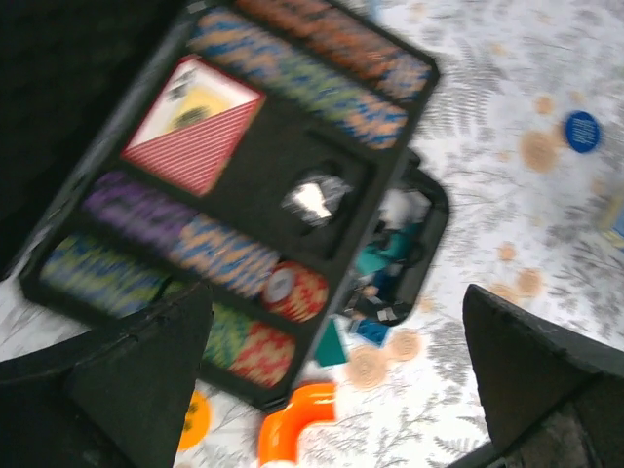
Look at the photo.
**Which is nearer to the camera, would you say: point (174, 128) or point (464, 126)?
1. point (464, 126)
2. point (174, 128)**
2. point (174, 128)

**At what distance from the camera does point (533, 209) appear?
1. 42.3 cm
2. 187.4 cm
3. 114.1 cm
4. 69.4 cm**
1. 42.3 cm

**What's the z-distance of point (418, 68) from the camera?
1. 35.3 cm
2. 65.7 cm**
1. 35.3 cm

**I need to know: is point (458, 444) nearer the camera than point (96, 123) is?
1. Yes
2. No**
2. No

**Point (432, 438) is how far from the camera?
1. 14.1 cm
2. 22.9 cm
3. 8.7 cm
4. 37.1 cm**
4. 37.1 cm

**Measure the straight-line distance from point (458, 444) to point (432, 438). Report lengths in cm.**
2.7 cm.

